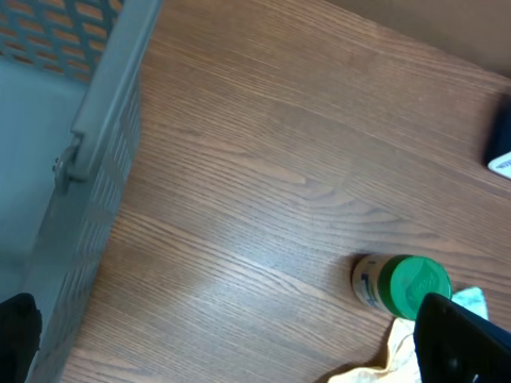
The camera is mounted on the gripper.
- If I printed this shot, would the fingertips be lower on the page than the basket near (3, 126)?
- Yes.
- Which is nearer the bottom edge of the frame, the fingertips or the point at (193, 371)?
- The point at (193, 371).
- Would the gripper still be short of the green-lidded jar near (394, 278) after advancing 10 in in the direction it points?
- No.
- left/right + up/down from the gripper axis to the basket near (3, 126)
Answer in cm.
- 24.9 cm to the left, then 3.8 cm down.
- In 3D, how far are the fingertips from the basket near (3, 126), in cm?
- 41.9 cm.
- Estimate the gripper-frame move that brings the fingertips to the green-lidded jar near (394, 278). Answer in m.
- 0.156 m to the right, then 0.121 m down, then 0.159 m forward.
